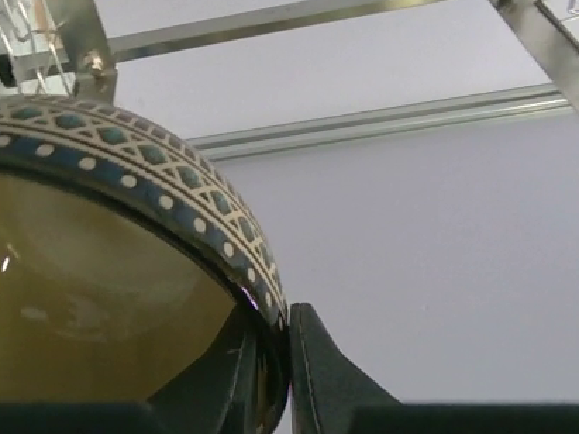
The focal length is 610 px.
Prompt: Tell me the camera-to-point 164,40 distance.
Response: 41.0 cm

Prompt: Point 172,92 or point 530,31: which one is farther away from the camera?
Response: point 172,92

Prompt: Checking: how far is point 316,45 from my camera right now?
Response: 66.6 cm

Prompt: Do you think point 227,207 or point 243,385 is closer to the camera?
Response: point 243,385

